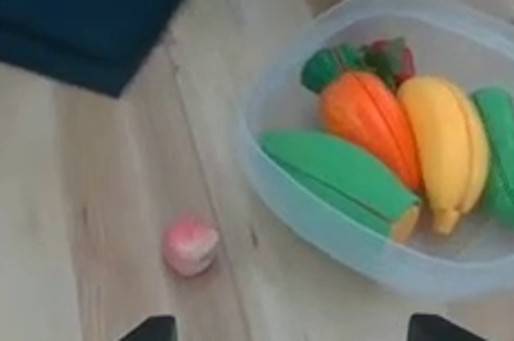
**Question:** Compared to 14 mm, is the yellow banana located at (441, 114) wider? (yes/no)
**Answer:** Yes.

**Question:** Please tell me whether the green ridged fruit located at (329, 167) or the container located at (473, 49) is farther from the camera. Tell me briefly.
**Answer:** Farther: the container

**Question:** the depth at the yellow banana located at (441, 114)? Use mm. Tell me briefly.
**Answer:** Depth: 370 mm.

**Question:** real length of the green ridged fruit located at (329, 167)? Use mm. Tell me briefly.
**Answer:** Roughly 81 mm at its longest.

